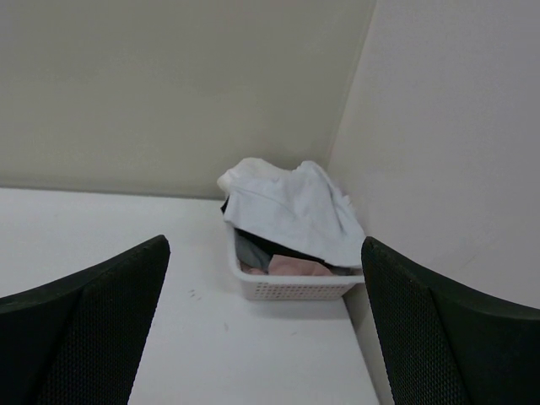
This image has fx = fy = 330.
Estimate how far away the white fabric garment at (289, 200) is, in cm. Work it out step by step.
Real size ≈ 26.7 cm
Edges: (234, 179), (362, 229)
Size in the image = √((362 − 234)² + (229 − 179)²) = 137 px
Distance from the camera = focal length × real size ÷ size in the image = 330 × 26.7 ÷ 137 = 64.3 cm
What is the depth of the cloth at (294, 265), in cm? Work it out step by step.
Real size ≈ 9.0 cm
Edges: (269, 265), (321, 265)
Size in the image = 321 − 269 = 52 px
Distance from the camera = focal length × real size ÷ size in the image = 330 × 9.0 ÷ 52 = 57.1 cm
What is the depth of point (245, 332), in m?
0.569
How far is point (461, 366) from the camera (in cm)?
6.8
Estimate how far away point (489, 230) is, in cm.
37.2
